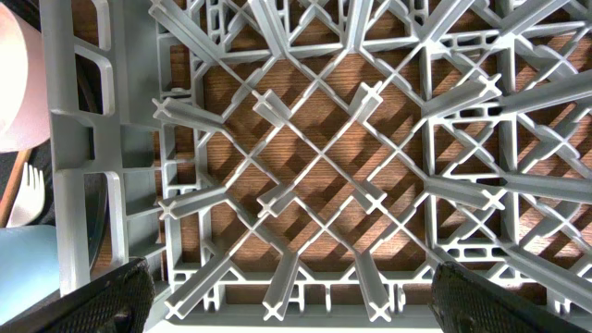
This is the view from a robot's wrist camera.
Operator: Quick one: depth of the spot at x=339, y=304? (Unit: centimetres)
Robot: 23.3
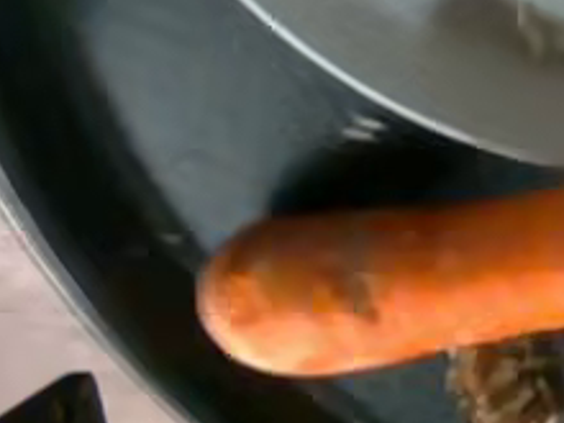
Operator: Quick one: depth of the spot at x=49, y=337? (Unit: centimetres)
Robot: 25.6
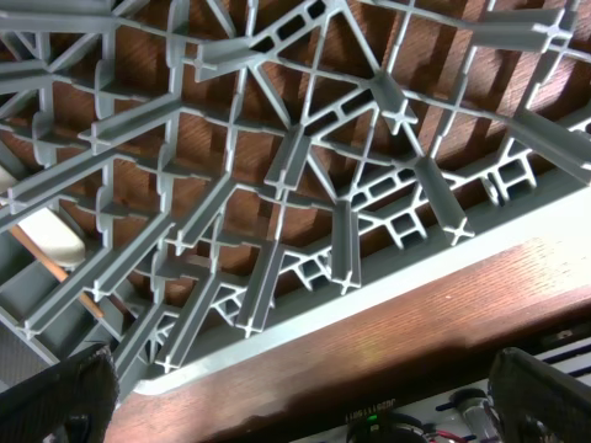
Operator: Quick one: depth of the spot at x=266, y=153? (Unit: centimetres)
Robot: 24.8
